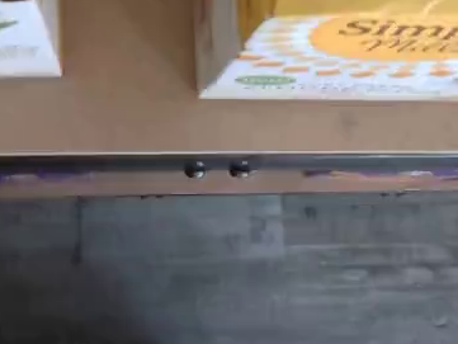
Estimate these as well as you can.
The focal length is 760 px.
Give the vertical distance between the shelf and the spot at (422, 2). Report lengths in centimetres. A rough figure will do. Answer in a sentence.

Its height is 13 centimetres.

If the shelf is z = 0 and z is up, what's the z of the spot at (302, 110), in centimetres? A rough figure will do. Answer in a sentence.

It's 0 centimetres up.

